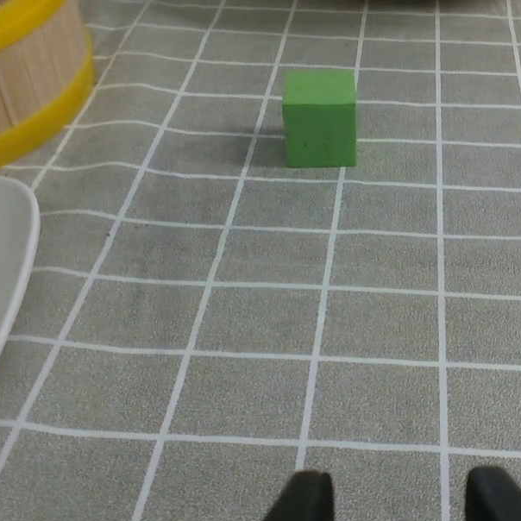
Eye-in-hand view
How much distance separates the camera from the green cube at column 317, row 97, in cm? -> 36.7
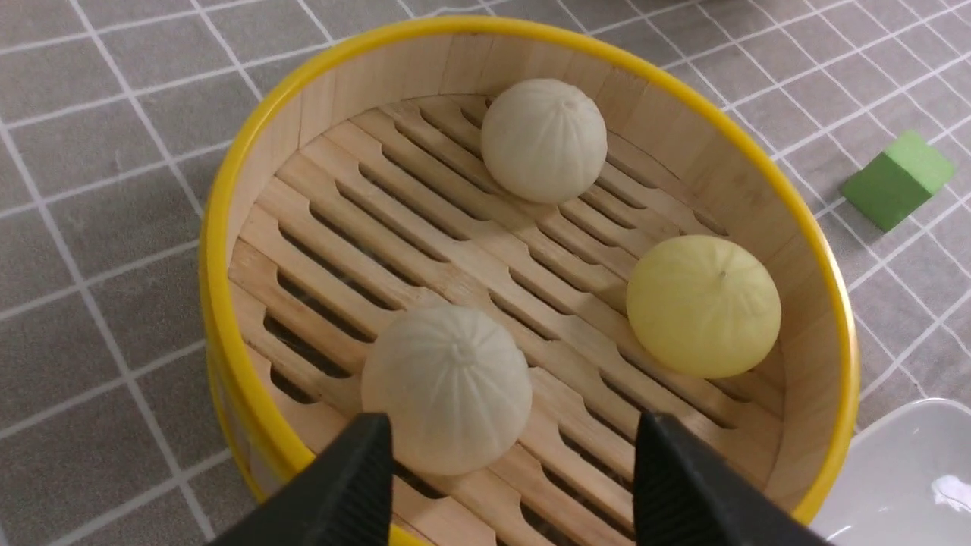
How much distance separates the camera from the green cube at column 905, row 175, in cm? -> 34.3
